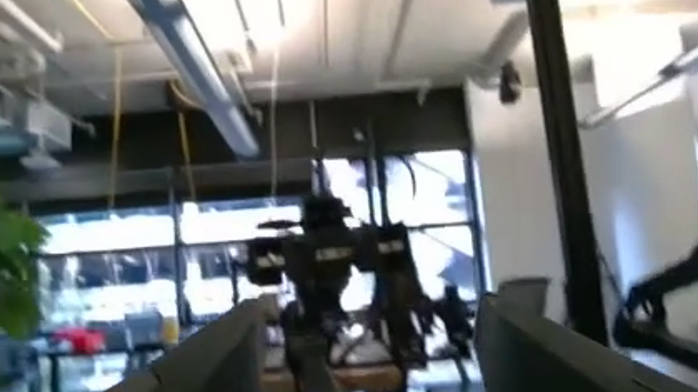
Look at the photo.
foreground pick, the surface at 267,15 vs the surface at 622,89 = surface at 267,15
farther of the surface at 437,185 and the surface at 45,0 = surface at 437,185
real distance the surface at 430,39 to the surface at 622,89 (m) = 1.65
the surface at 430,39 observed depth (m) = 4.65
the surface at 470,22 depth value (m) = 4.50
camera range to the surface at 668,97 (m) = 4.76
